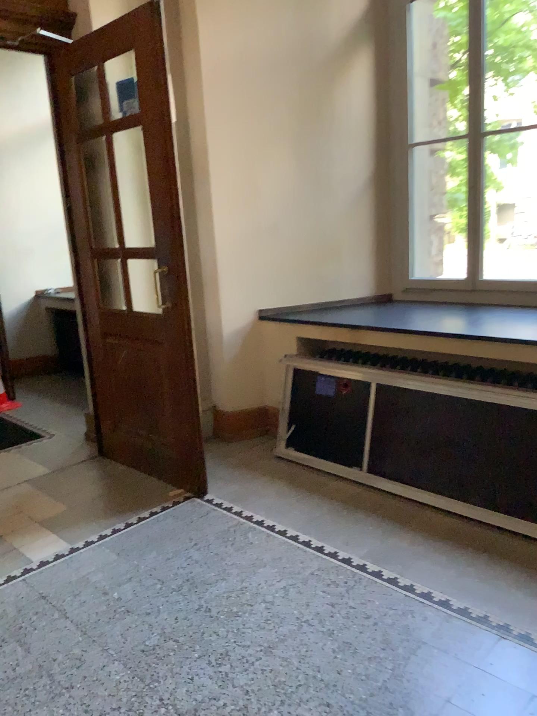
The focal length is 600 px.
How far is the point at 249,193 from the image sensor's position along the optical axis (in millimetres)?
4094

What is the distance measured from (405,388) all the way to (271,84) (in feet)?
7.33

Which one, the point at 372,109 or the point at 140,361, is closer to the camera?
the point at 140,361

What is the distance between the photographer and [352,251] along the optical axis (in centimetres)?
445

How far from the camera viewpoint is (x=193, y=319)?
4297 mm

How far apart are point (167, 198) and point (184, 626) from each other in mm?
2078

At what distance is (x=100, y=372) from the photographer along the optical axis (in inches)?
160

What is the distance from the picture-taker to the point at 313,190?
4.25 m

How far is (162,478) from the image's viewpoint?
369 centimetres

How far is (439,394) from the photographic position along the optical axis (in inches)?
126

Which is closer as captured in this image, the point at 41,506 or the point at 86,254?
the point at 41,506

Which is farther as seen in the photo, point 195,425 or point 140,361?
point 140,361

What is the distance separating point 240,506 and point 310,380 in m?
0.97

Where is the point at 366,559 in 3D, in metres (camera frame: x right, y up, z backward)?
(0.45, -0.95, -2.70)

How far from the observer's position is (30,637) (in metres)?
2.32

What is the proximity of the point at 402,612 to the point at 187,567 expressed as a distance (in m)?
0.98

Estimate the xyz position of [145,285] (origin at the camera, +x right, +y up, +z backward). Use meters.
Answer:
(-0.79, 0.42, -3.86)

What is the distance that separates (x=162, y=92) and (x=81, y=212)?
45.8 inches

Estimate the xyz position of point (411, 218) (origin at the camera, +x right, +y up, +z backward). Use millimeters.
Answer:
(1060, 973, -4398)

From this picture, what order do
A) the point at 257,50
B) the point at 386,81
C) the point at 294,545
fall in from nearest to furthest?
1. the point at 294,545
2. the point at 257,50
3. the point at 386,81

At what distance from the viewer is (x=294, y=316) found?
13.7 feet

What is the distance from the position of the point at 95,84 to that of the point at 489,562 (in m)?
3.25

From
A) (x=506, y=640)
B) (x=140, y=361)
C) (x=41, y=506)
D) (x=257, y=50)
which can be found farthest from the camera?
(x=257, y=50)
